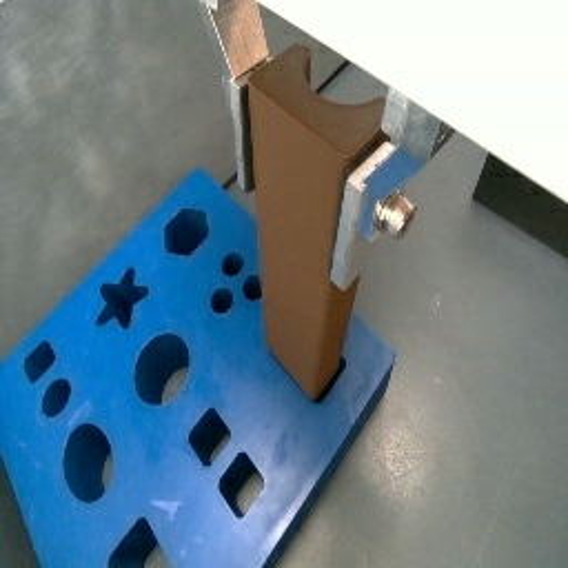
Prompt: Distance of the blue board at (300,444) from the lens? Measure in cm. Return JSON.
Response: {"result_cm": 22.3}

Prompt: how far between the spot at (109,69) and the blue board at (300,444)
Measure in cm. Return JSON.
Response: {"result_cm": 31.1}

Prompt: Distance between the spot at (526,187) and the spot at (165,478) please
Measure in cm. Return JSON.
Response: {"result_cm": 33.9}

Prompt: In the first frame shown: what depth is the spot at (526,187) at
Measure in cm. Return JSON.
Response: {"result_cm": 30.0}

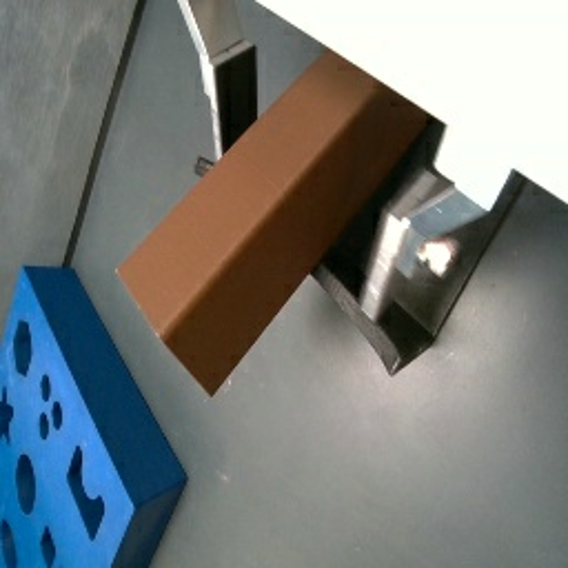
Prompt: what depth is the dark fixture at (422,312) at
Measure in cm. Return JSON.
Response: {"result_cm": 17.9}

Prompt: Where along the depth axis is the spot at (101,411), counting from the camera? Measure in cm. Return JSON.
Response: {"result_cm": 27.7}

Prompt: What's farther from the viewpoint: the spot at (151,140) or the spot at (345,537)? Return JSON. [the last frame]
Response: {"result": "spot at (151,140)"}

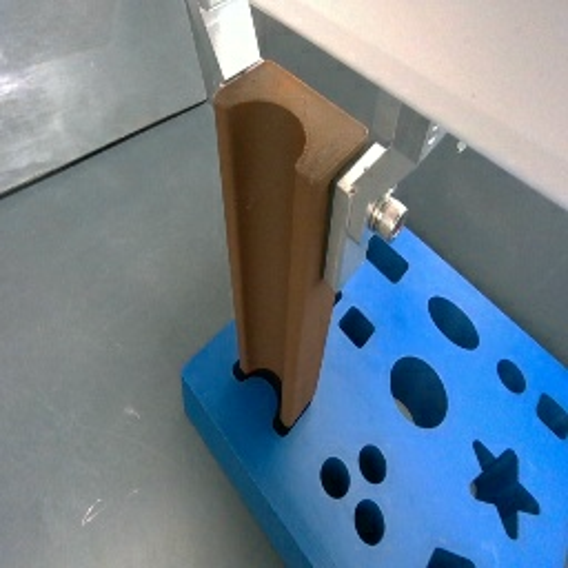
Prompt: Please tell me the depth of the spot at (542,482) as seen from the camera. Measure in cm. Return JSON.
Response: {"result_cm": 22.9}

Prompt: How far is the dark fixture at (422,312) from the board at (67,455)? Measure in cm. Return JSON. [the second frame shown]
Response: {"result_cm": 28.8}

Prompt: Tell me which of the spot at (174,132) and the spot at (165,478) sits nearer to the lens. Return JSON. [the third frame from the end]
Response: {"result": "spot at (165,478)"}

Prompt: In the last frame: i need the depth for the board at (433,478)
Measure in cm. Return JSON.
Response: {"result_cm": 22.0}

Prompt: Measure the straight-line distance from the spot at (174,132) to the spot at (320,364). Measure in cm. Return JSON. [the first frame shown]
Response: {"result_cm": 25.8}

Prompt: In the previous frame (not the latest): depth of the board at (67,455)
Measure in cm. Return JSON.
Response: {"result_cm": 28.6}

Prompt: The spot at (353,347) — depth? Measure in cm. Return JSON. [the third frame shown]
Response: {"result_cm": 26.0}

